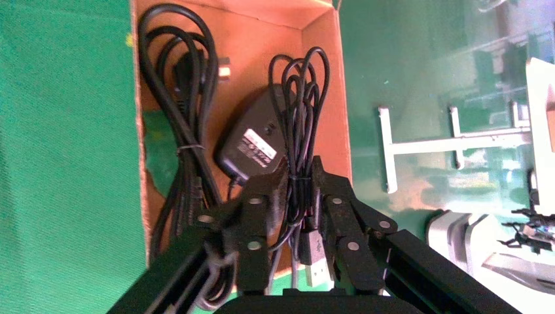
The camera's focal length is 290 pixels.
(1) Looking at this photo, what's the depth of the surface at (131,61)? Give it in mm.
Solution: 219 mm
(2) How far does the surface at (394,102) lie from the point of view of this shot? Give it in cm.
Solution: 136.6 cm
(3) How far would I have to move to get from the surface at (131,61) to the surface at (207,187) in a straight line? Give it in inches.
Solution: 4.6 in
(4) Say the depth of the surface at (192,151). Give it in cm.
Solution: 19.2 cm
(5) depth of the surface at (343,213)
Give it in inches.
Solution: 4.1 in
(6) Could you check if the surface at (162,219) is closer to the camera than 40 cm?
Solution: yep
